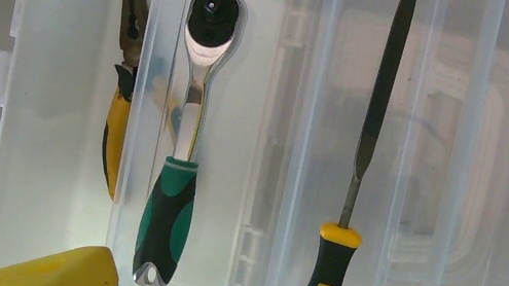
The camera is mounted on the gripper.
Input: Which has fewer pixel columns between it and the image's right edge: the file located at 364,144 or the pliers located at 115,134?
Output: the file
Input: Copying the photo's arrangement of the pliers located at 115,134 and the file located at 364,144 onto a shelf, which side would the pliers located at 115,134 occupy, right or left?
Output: left
